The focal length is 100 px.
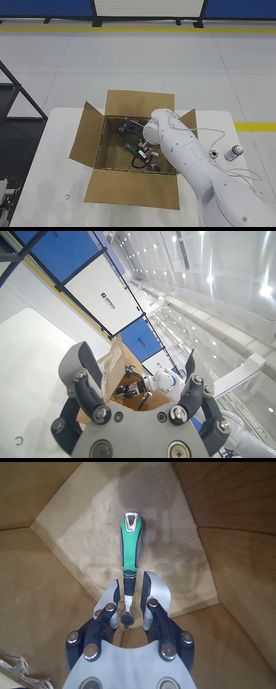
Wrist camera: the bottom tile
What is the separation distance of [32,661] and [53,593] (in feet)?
0.271

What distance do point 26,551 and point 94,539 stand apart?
99 mm

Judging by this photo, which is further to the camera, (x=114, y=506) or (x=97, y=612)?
(x=114, y=506)

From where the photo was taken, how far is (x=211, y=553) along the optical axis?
0.132 meters

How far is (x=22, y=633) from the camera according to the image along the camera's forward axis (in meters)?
0.109

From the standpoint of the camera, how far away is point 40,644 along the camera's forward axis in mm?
118

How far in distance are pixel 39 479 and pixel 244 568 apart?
0.721ft

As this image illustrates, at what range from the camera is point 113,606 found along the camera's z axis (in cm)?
8.6

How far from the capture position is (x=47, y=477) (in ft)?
0.336

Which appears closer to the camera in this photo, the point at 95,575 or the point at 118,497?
the point at 118,497

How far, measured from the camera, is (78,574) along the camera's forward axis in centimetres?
19.8

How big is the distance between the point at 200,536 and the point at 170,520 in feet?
0.154

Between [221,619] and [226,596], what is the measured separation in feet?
0.145

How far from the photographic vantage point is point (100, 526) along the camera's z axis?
0.154 metres

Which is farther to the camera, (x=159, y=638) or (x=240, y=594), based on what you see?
(x=240, y=594)

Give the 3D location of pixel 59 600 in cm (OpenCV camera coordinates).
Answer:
(-11.0, 3.8, 15.7)

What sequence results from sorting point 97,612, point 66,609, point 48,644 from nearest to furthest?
1. point 97,612
2. point 48,644
3. point 66,609

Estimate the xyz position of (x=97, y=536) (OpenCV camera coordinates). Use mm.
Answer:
(-56, -61, 162)

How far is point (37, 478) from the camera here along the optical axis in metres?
0.095

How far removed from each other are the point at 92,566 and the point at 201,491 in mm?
180

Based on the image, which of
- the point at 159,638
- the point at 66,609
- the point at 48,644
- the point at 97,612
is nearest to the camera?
the point at 159,638

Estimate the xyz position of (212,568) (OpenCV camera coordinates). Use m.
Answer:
(0.119, -0.011, 0.149)

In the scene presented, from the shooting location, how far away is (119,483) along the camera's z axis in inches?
4.93
